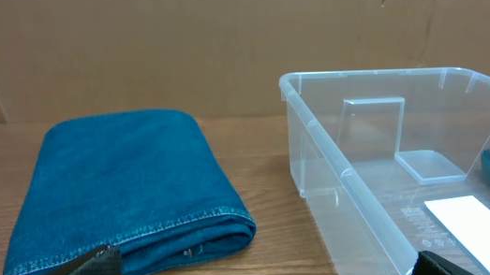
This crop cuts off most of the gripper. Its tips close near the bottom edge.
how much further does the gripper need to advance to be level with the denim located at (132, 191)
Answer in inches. The denim located at (132, 191) lies ahead of the gripper tips, along the gripper axis, by 7.4 inches.
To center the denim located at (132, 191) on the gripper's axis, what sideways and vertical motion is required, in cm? In gripper coordinates, pointing the fingers straight at the denim located at (132, 191) calls for a shift of 13.6 centimeters to the left and 9.6 centimeters down.
